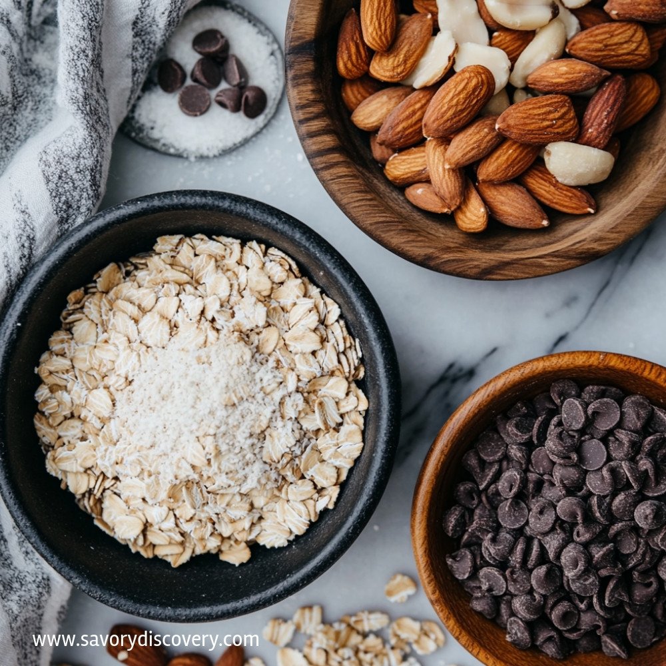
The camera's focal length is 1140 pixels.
Along its longest axis, the blanched almond half near (577,163) measures 2 cm.
Measured in 3D, the distance from the blanched almond half near (577,163) to the almond near (613,45) is 3 cm.
